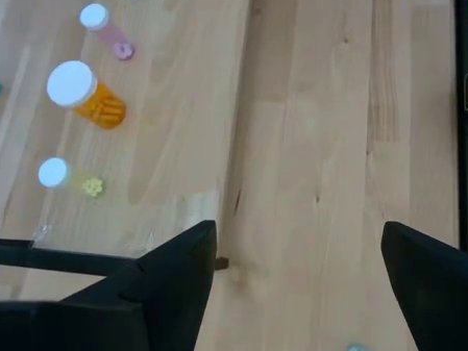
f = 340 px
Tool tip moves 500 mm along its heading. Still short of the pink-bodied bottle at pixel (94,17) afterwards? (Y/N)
N
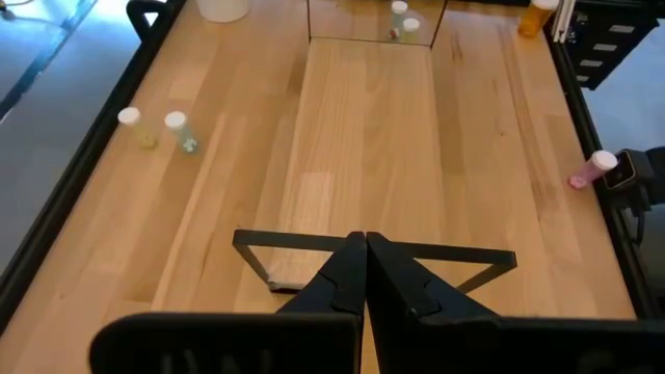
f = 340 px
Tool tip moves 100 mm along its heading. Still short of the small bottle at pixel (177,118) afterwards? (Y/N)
Y
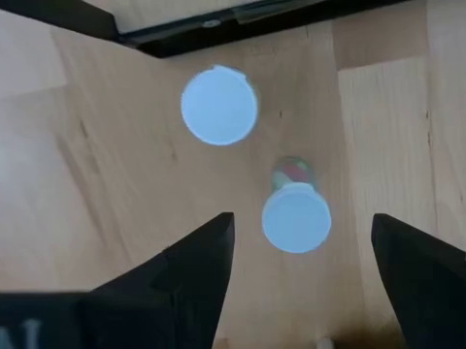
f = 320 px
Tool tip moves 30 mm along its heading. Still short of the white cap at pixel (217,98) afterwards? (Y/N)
N
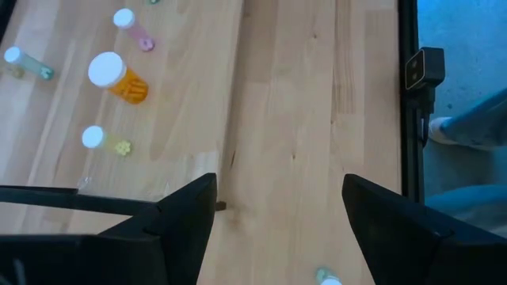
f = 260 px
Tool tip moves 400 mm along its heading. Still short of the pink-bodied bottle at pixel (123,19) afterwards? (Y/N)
N
